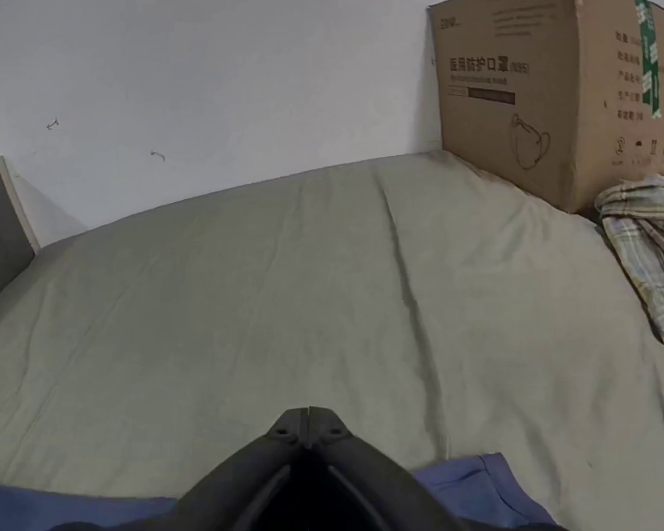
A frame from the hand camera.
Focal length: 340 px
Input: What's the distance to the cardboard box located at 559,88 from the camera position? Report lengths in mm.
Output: Around 515mm.
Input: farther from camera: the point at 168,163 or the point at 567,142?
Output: The point at 168,163 is more distant.
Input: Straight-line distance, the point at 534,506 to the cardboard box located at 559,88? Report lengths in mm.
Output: That's roughly 689mm.
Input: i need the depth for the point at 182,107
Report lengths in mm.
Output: I'd estimate 878mm.
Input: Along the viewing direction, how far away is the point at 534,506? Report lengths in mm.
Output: Estimated at 180mm.
